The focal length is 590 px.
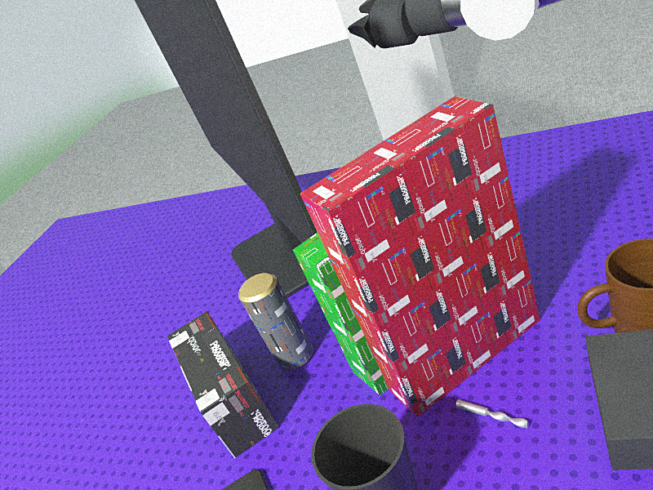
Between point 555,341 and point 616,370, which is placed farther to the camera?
point 555,341

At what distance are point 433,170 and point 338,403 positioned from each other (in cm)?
32.4

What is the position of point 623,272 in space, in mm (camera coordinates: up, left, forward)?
(-30, -329, 649)

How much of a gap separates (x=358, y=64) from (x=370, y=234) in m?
2.395

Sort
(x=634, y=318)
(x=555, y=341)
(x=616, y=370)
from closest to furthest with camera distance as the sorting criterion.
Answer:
(x=616, y=370) < (x=634, y=318) < (x=555, y=341)

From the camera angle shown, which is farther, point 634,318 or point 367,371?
point 367,371

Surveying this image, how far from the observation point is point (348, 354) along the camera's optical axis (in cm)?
70.8

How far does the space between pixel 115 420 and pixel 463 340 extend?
511 mm

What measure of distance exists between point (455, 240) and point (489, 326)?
5.19 inches

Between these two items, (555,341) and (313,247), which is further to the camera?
(555,341)

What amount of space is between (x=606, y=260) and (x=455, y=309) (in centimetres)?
16.9

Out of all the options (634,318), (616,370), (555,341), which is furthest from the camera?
(555,341)

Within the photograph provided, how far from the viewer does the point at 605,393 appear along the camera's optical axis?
54.4 cm

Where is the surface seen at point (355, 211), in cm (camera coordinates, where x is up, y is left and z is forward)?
(3.0, -2.5, 51.5)

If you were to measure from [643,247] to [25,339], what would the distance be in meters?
1.051

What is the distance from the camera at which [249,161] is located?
81.3 centimetres

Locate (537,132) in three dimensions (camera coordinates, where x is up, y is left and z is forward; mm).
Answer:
(200, -377, 1046)

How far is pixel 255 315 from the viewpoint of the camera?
731 mm

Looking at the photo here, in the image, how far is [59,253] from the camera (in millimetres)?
1384

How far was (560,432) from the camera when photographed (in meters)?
0.581

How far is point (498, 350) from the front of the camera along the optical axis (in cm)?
68.4

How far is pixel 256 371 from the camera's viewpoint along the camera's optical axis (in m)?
0.811

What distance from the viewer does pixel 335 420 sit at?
22.10 inches
